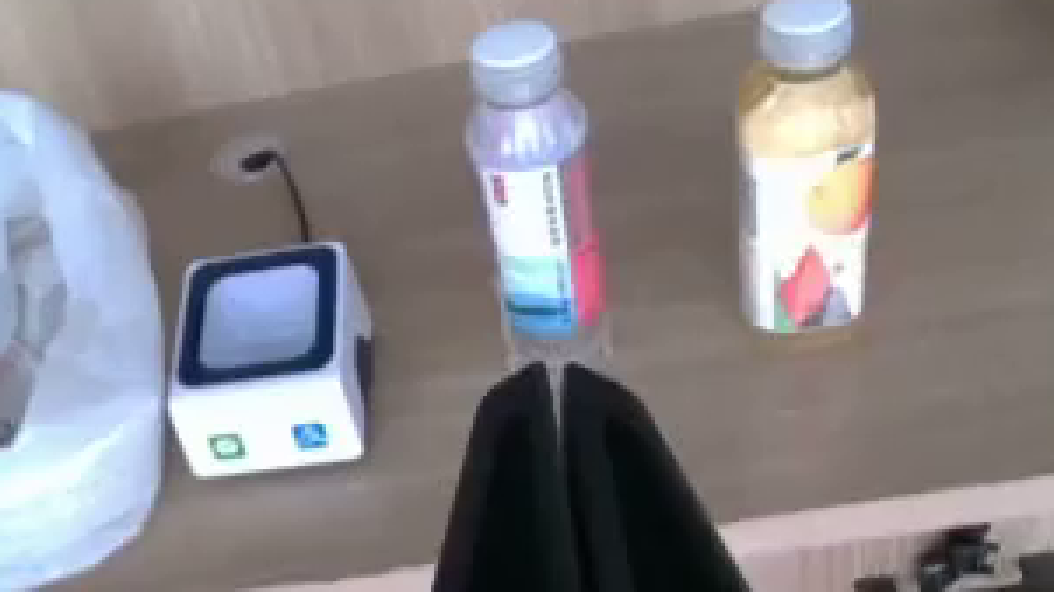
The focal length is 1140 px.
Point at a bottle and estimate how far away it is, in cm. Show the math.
Pixel: (803, 92)
Endpoints: (744, 162), (873, 162)
Apparent size = 873 - 744 = 129 px
True size: about 5.9 cm
Distance = focal length * true size / apparent size = 1140 * 5.9 / 129 = 52.1 cm
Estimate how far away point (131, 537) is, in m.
0.61
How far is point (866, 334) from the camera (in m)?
0.63
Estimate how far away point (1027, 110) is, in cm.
72.9
